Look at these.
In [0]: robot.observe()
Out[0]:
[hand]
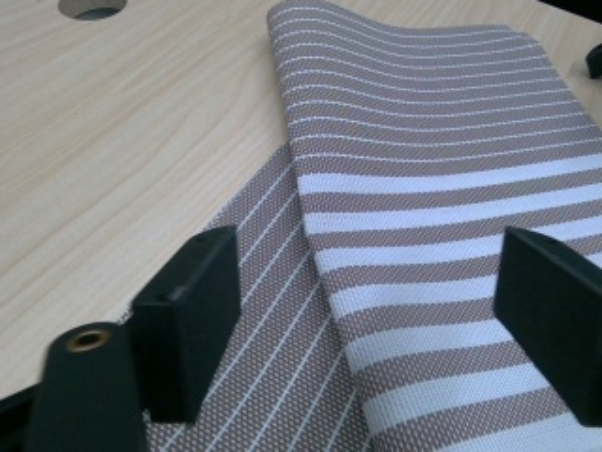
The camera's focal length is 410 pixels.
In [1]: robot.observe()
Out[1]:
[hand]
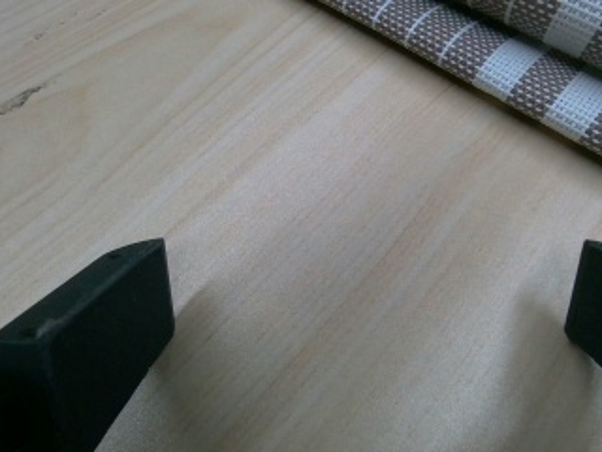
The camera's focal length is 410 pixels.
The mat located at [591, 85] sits 109 millimeters from the camera.
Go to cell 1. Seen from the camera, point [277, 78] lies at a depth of 134 millimeters.
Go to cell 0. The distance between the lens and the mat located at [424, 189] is 238 millimeters.
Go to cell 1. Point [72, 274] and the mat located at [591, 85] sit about 149 millimeters from each other.
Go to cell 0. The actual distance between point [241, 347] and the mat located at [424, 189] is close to 136 millimeters.
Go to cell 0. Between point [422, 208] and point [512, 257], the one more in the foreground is point [512, 257].
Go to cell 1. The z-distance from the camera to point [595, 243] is 75 millimeters.
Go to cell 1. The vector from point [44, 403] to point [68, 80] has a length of 117 millimeters.
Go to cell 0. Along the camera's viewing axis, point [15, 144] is 254 millimeters out.
